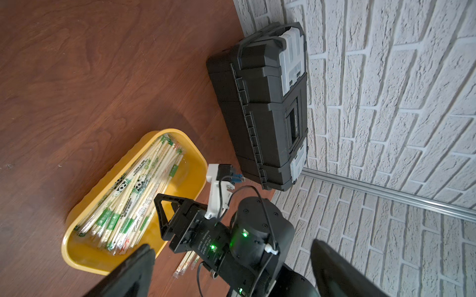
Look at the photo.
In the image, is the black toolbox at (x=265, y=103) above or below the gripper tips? The black toolbox at (x=265, y=103) appears above the gripper tips in the image.
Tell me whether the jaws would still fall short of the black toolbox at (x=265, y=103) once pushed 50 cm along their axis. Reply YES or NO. NO
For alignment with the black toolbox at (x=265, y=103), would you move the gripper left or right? Horizontally, the black toolbox at (x=265, y=103) is offset from the gripper to the right.
